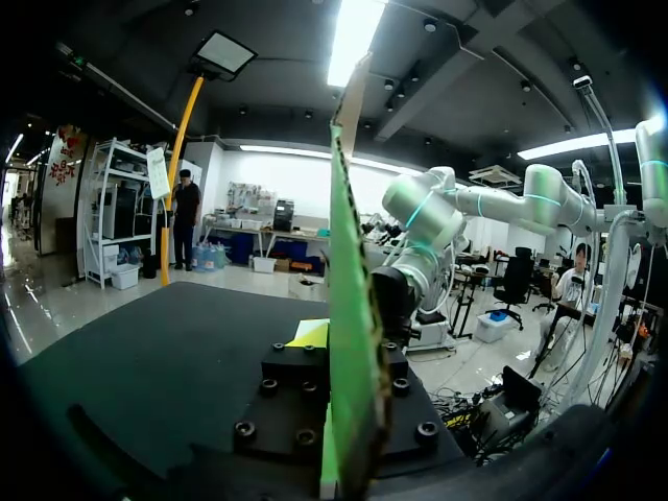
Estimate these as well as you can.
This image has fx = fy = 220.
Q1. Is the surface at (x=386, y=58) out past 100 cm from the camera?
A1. yes

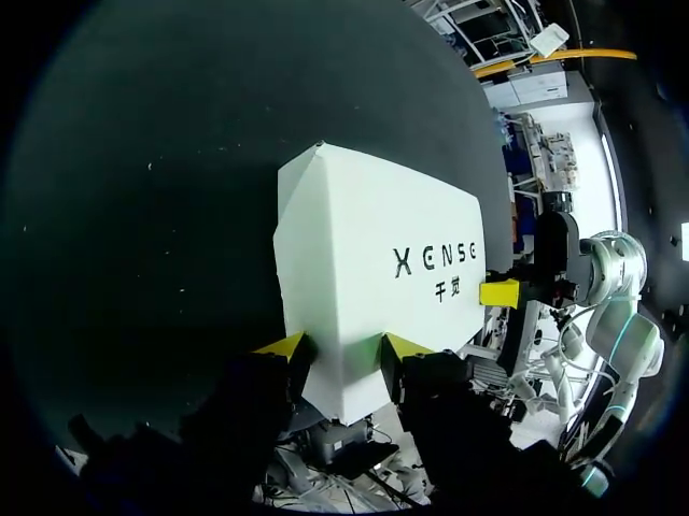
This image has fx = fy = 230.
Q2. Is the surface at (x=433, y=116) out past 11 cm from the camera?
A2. yes

